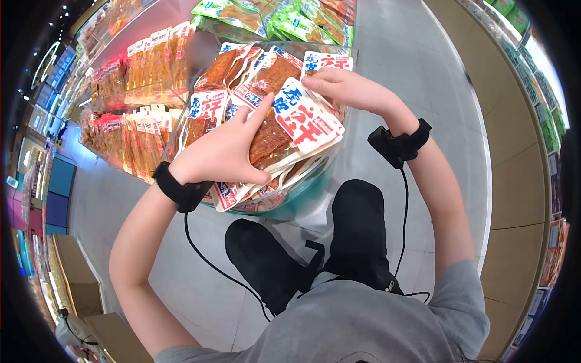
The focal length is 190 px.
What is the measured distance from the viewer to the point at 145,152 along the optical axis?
33.5 cm

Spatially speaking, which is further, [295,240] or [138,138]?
[295,240]

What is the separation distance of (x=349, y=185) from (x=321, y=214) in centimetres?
33.7

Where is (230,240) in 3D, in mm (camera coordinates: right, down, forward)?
(-179, 190, 513)

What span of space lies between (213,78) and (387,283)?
57.9cm

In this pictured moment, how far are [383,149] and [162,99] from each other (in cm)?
45.3

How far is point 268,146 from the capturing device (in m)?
0.225

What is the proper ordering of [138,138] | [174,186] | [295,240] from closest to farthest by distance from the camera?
1. [174,186]
2. [138,138]
3. [295,240]

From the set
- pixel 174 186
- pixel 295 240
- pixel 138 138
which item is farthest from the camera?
pixel 295 240

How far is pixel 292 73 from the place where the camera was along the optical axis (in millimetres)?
305

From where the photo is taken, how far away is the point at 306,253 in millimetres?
759

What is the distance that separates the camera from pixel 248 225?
536 millimetres

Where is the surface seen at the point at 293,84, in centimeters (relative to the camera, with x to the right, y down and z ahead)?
(0.5, -12.9, 23.7)

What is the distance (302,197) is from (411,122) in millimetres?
608

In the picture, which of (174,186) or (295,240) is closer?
(174,186)

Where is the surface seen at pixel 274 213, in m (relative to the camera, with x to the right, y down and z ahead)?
(-0.068, 0.158, 0.772)

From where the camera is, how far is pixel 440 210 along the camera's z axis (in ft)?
0.645

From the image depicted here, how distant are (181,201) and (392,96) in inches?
10.41

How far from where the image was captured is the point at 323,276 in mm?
431

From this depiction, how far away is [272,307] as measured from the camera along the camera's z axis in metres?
0.457

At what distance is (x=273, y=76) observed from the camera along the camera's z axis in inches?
11.32

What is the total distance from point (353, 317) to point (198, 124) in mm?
374
